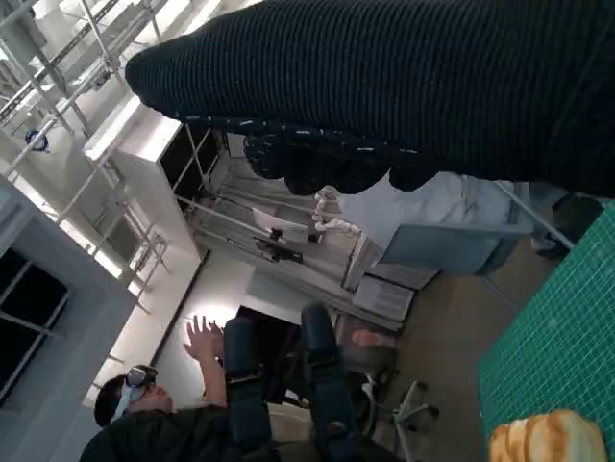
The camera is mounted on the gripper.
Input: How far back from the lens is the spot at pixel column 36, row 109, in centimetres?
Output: The z-distance from the camera to the spot at pixel column 36, row 109 is 241.5 cm.
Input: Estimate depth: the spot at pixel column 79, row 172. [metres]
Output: From where the picture was taken, the spot at pixel column 79, row 172 is about 2.762 m away.
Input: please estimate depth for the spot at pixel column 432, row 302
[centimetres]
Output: The spot at pixel column 432, row 302 is at a depth of 322.1 cm.
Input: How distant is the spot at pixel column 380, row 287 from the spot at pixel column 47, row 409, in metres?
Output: The straight-line distance between the spot at pixel column 47, row 409 and the spot at pixel column 380, row 287 is 2.927 m.
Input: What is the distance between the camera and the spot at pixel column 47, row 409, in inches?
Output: Relative to the camera, the spot at pixel column 47, row 409 sits at a depth of 113.4 in.
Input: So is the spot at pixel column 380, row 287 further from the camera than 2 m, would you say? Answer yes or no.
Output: Yes.
